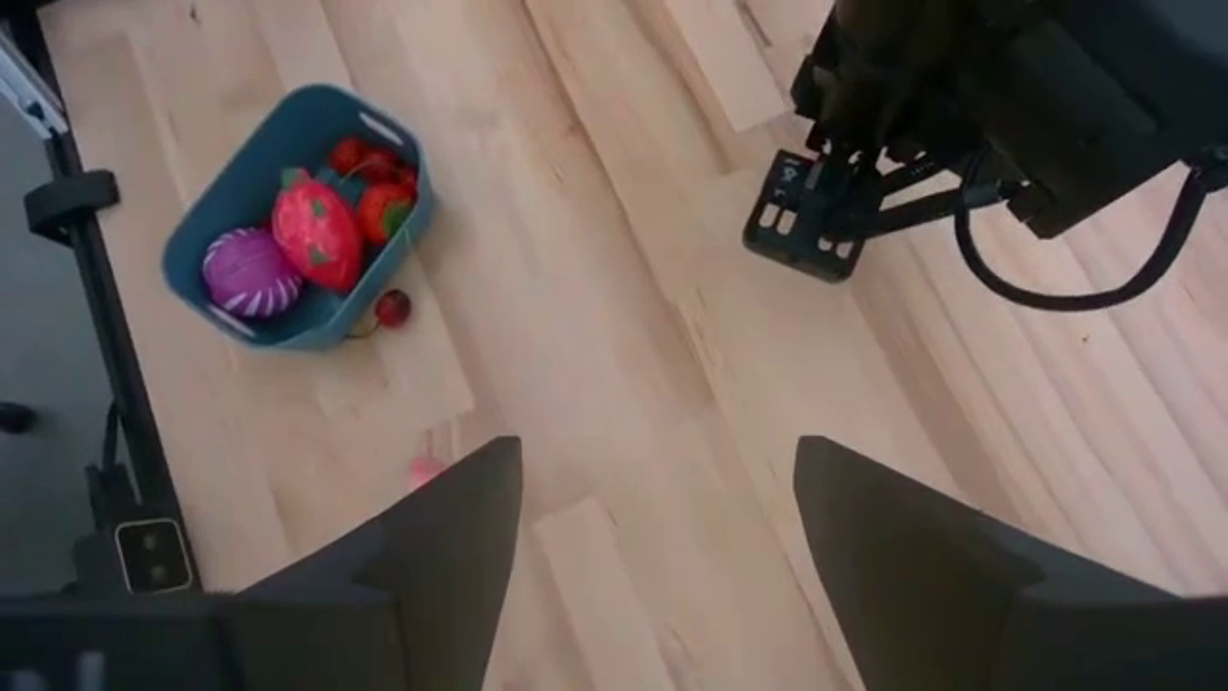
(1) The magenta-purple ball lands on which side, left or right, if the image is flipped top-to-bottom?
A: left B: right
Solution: A
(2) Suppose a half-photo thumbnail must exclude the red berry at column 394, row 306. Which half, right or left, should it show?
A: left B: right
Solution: B
